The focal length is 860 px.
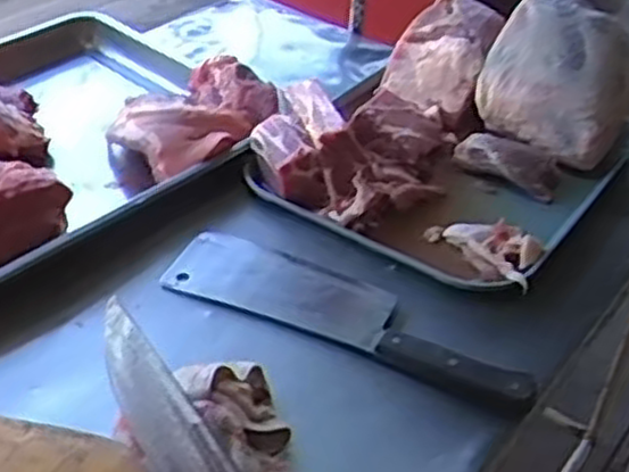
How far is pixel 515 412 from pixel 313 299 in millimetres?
212

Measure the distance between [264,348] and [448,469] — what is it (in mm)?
190

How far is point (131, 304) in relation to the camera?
800 millimetres

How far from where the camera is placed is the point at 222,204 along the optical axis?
93.4cm

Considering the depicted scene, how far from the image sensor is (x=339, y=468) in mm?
675

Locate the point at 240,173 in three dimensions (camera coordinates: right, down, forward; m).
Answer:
(-0.082, -0.069, 0.952)

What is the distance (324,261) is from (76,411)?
0.272m

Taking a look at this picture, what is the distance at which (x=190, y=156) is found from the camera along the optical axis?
0.943 m

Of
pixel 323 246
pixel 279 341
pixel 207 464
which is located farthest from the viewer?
pixel 323 246

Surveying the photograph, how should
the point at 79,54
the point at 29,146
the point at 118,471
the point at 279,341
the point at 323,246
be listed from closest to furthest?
the point at 118,471
the point at 279,341
the point at 323,246
the point at 29,146
the point at 79,54

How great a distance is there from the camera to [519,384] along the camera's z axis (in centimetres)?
71.6

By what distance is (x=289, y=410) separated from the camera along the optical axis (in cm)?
70.8

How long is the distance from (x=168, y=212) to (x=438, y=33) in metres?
0.416

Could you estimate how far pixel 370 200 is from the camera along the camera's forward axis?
35.07 inches

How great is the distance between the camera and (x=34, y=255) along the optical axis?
2.658ft

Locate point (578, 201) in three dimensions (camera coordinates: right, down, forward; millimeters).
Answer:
(296, -38, 966)

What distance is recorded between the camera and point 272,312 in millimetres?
800

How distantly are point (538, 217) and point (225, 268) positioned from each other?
0.334m

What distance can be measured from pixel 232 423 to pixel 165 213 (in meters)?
0.308

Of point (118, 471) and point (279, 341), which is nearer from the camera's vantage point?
point (118, 471)

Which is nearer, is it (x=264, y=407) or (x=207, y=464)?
(x=207, y=464)

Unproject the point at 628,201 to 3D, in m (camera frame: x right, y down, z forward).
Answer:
(0.357, -0.039, 0.979)

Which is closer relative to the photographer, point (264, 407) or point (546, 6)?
point (264, 407)
